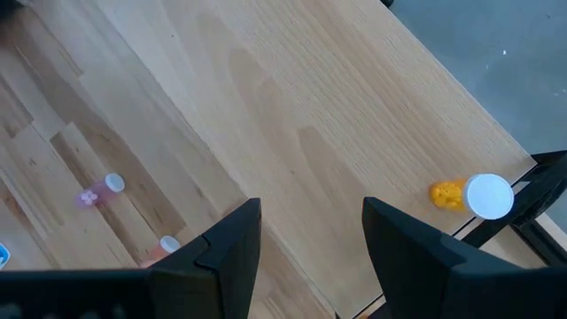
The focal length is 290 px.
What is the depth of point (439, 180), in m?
0.229
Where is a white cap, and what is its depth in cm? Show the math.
Pixel: (487, 193)
Edge pixels: (463, 196), (513, 196)
Apparent size = 513 − 463 = 50 px
True size ≈ 2.7 cm
Depth = focal length × true size ÷ apparent size = 290 × 2.7 ÷ 50 = 15.7 cm
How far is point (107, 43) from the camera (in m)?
0.423
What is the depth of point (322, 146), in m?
0.238
